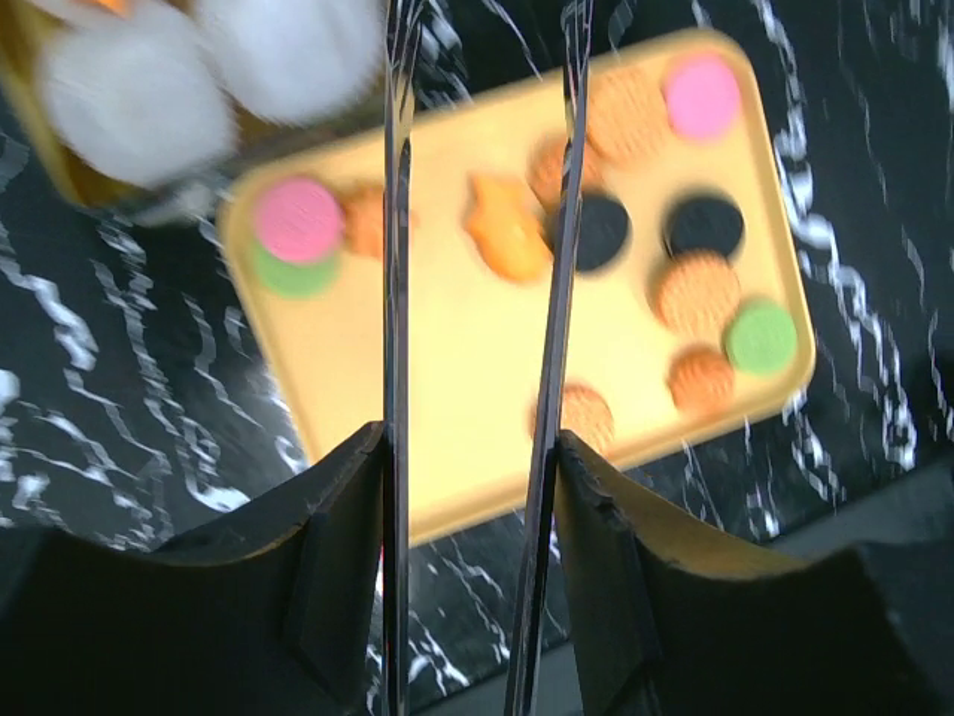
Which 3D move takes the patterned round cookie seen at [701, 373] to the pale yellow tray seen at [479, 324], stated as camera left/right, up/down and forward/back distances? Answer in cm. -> 13.2 left / 2.8 up / 0.9 back
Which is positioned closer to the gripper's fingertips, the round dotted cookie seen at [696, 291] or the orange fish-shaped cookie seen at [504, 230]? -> orange fish-shaped cookie
